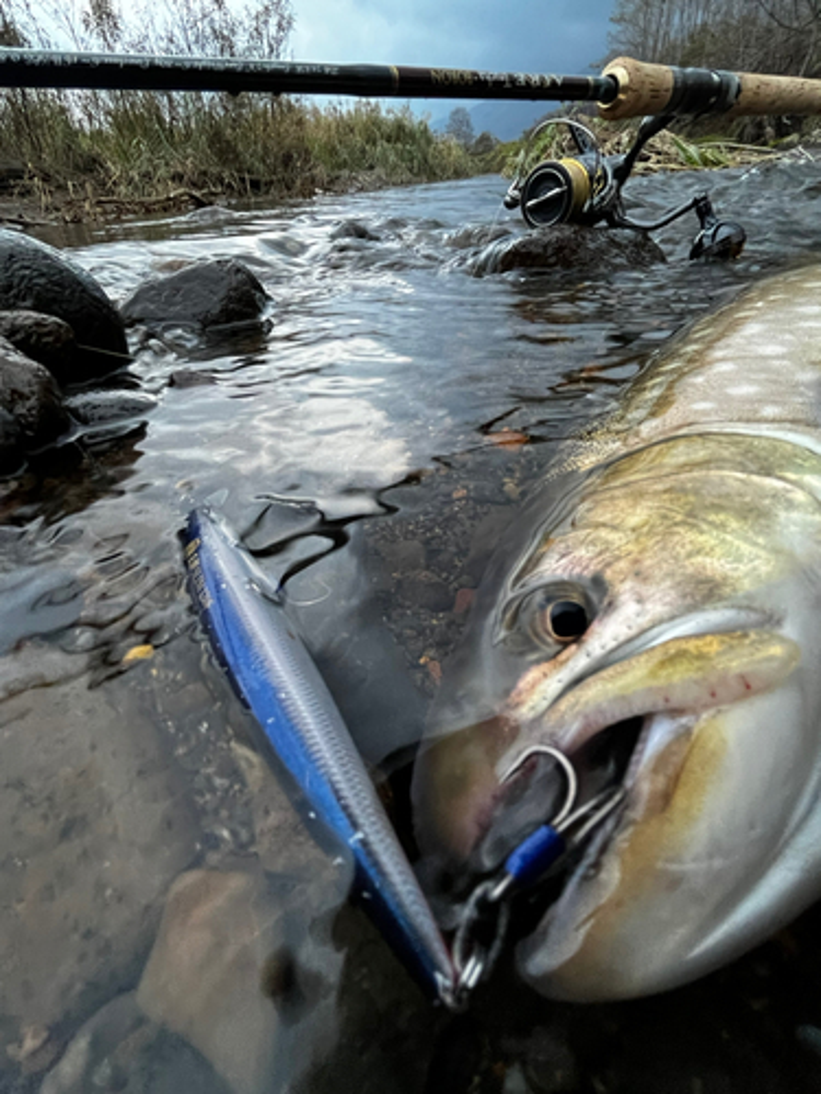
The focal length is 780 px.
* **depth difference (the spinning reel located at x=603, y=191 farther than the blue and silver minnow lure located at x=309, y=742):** 15.1 inches
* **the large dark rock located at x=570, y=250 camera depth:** 18.2 inches
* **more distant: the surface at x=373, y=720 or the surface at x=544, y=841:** the surface at x=373, y=720
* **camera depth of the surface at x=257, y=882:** 4.0 inches
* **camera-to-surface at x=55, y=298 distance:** 12.1 inches
